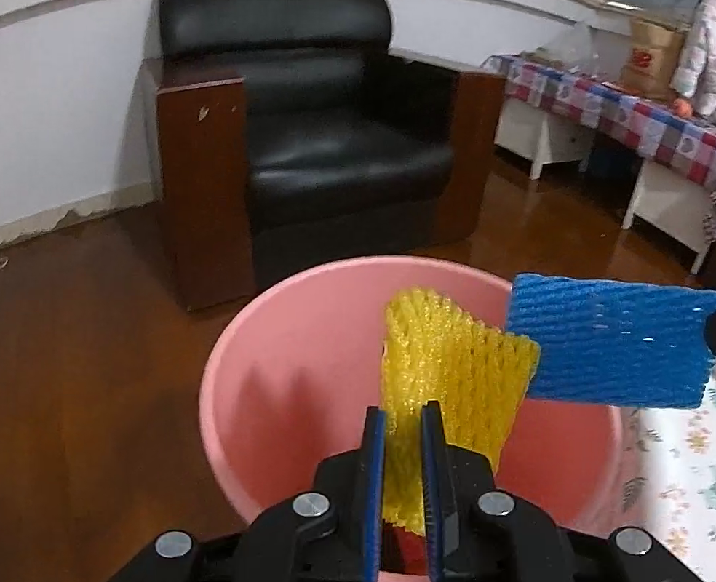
[INFO] closest to lens, the point at <543, 99> or the point at <303, 51>: The point at <303, 51>.
[INFO] range to the point at <135, 204>: 1.51 metres.
[INFO] the point at <712, 139> range from camera: 1.11 metres.
[INFO] the point at <242, 173> depth from viewpoint: 0.90 metres.
[INFO] the point at <343, 362> z distance from camera: 0.33 metres.
[INFO] camera depth of the point at <91, 116>: 1.25 metres.
